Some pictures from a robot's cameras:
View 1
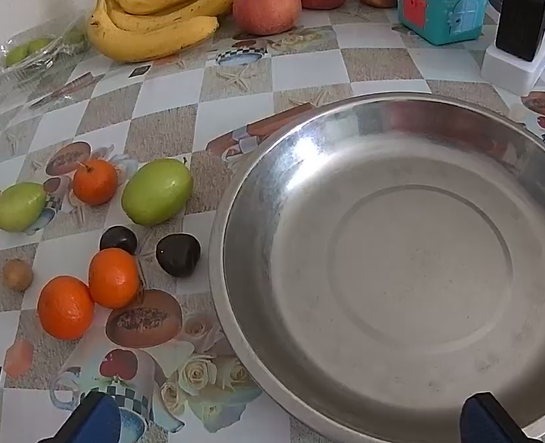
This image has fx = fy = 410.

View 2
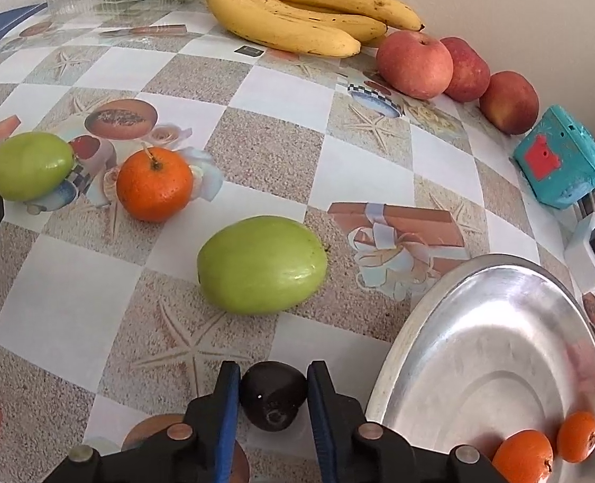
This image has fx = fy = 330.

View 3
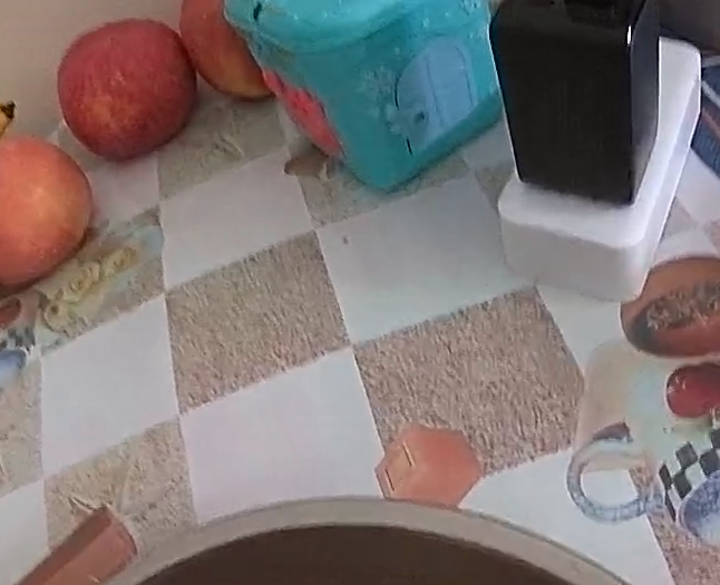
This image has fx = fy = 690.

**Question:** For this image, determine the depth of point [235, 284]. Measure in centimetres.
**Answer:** Roughly 26.8 centimetres.

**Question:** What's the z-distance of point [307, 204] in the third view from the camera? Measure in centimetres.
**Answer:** 28.4 centimetres, roughly.

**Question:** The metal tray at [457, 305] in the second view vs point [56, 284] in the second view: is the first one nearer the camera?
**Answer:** No.

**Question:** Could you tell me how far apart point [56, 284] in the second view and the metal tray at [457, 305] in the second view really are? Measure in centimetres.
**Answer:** About 19.6 centimetres, straight-line.

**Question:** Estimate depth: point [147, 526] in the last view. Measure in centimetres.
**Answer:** I'd estimate 21.7 centimetres.

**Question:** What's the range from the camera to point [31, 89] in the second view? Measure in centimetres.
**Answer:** 18.1 centimetres from the camera.

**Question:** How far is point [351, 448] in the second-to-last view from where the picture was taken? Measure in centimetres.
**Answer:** Roughly 6.9 centimetres.

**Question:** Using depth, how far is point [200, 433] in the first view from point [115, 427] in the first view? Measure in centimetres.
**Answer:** The distance is about 10.5 centimetres.

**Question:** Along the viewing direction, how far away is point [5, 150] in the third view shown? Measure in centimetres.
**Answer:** That's 28.9 centimetres.

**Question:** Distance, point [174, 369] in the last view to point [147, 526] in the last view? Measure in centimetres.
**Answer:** Around 6.1 centimetres.

